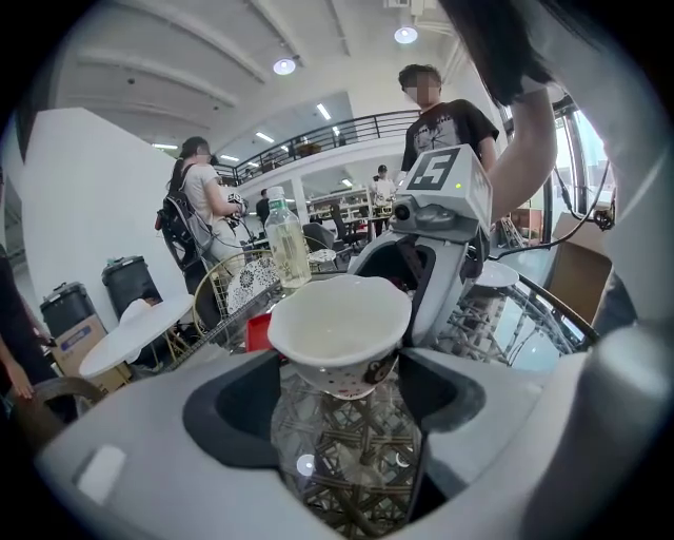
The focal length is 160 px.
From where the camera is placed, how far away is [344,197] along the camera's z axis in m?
4.31

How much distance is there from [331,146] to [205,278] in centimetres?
483.7

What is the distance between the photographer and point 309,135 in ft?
12.34

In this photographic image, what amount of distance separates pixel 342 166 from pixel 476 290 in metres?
4.65

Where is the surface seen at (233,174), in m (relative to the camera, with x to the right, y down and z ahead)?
(-3.764, -3.442, 4.571)

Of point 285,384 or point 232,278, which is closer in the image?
point 285,384

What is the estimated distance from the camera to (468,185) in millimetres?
93

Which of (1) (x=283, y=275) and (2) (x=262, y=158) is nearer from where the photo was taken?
(1) (x=283, y=275)

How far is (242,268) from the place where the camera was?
778 millimetres

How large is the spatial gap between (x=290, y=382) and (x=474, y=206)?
268 millimetres

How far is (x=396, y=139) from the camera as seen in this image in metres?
3.13

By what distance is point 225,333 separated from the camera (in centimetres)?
25.7

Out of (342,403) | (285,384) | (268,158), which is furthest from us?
(268,158)

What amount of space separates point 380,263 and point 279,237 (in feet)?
0.86

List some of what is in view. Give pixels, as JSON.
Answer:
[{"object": "cup", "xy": [339, 330]}]

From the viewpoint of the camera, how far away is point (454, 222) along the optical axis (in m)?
0.11

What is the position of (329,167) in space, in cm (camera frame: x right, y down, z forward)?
(-24.5, -276.1, 380.0)

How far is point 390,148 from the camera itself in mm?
3279
